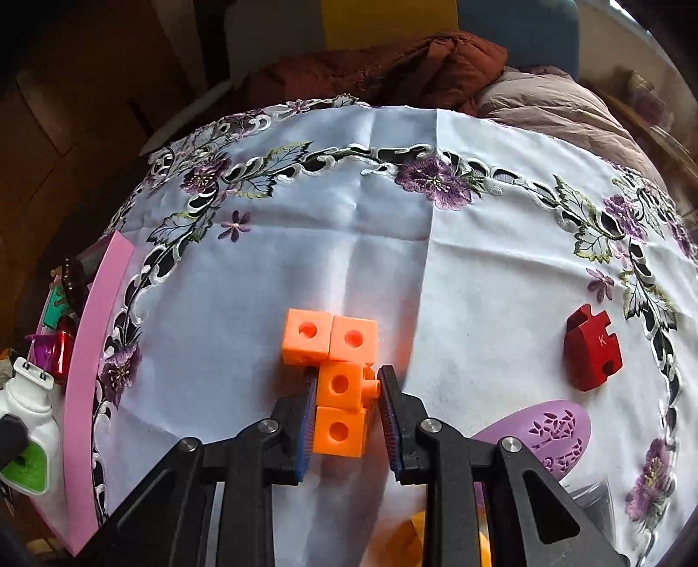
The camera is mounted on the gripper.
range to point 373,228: 16.2 cm
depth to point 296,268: 15.5 cm
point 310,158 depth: 20.3 cm
